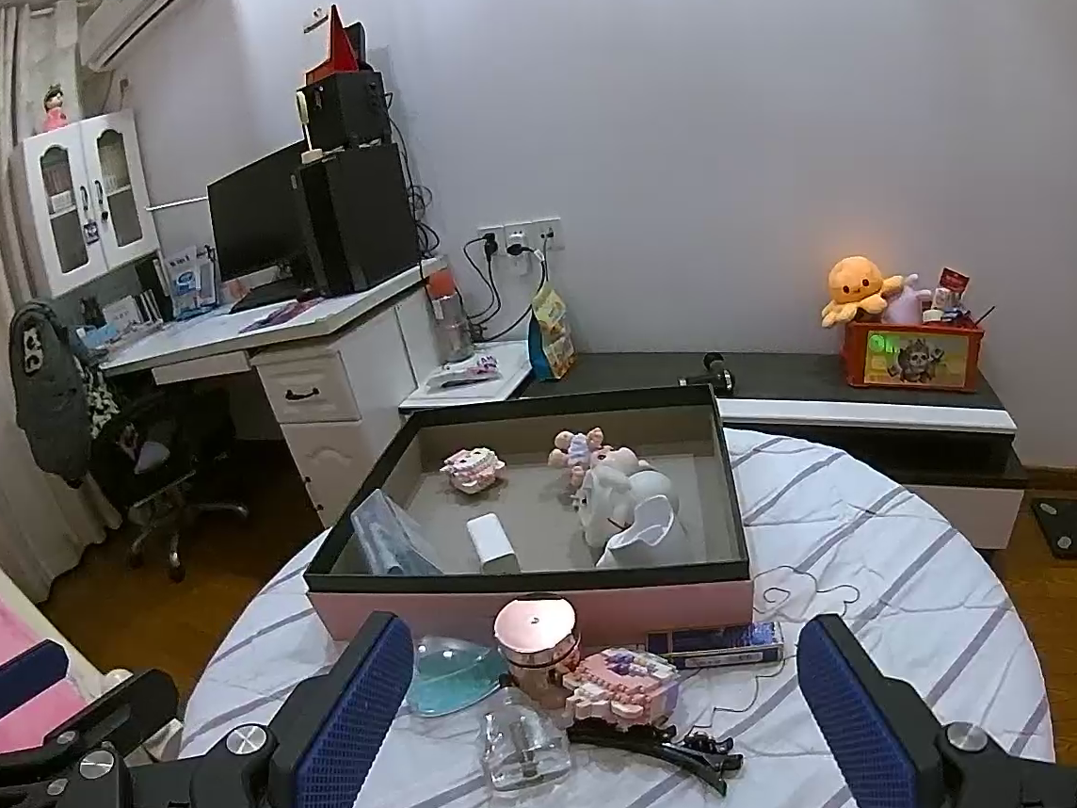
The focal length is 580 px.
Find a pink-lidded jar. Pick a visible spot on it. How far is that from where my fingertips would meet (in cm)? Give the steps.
Where the fingertips would meet: at (606, 629), depth ≈ 12.9 cm
Pink-lidded jar: at (537, 641), depth ≈ 28.8 cm
Ahead = object depth - fingertip depth = 28.8 - 12.9 = 15.9 cm
Right of the fingertips ≈ -3.4 cm
Down from the fingertips ≈ 5.2 cm
Distance = sqrt(ahead^2 + right^2 + down^2) = sqrt(15.9^2 + (-3.4)^2 + 5.2^2) = 17.1 cm
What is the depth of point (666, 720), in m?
0.283
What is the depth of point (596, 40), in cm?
114.1
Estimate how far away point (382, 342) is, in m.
1.340
